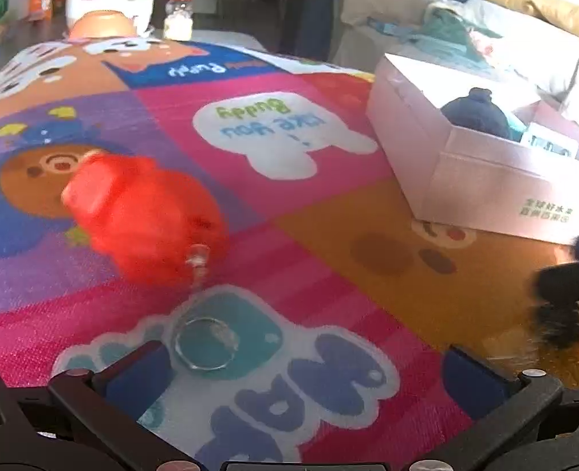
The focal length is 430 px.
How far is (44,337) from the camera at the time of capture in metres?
0.146

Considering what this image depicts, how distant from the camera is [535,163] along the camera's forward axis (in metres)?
0.245

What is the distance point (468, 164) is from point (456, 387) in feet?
0.552

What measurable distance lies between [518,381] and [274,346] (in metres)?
0.104

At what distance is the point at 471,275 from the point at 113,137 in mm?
255

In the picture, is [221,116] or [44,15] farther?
[44,15]

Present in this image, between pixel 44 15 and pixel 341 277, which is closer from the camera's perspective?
pixel 341 277

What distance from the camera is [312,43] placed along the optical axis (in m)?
2.059

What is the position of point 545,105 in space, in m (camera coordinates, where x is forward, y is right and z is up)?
(0.397, 0.281, 0.145)

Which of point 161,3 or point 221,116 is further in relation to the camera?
point 161,3

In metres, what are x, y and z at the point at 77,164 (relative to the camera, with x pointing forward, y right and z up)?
(0.249, -0.136, 0.046)

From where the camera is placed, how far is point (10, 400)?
0.072 meters

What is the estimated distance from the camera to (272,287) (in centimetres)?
20.1

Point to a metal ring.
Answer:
(207, 344)

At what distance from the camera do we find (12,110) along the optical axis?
0.283m

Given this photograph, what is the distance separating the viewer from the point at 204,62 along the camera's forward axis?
436mm

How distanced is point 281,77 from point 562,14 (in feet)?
5.068

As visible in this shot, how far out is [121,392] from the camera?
100 mm
